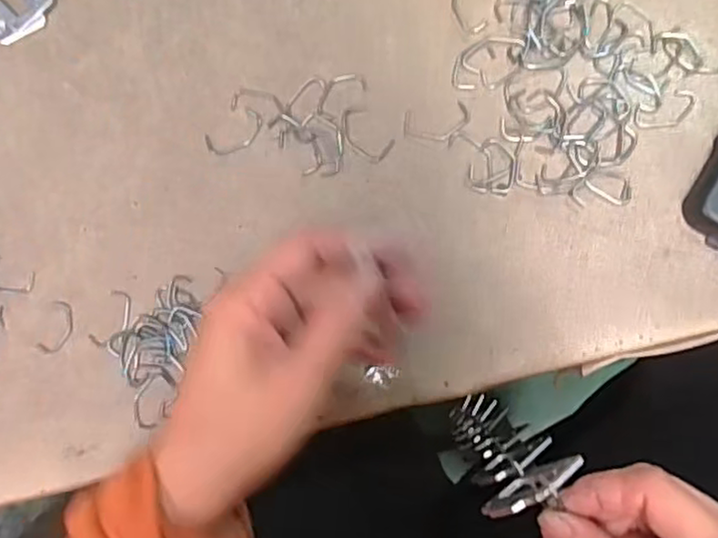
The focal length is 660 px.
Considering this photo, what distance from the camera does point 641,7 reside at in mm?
383

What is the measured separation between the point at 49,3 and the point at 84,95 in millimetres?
65

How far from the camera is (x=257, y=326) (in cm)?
25.2

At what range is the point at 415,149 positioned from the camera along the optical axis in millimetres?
388

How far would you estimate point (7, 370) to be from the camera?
15.69 inches

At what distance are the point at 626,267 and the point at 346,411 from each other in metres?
0.178

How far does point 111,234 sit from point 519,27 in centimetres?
27.0

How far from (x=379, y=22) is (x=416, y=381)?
214 mm

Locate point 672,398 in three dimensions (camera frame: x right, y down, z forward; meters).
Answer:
(0.284, 0.116, 0.585)

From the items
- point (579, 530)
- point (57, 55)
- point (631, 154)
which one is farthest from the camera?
point (57, 55)

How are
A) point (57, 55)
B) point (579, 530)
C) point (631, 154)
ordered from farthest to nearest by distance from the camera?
point (57, 55) → point (631, 154) → point (579, 530)

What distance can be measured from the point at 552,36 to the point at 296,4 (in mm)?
155

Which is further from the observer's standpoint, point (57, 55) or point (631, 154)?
point (57, 55)

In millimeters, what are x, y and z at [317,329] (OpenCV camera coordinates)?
(-15, 23, 254)

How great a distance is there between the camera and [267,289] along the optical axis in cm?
25.7

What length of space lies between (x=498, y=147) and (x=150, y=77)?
0.707 feet

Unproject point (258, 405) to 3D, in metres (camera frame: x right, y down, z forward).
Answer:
(-0.036, 0.050, 0.245)

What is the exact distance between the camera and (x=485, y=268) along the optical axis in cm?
37.7

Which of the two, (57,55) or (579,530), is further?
(57,55)

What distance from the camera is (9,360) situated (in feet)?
1.308

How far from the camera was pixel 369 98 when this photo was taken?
39.4cm

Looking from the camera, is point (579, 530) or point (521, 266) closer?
point (579, 530)

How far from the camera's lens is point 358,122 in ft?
1.289
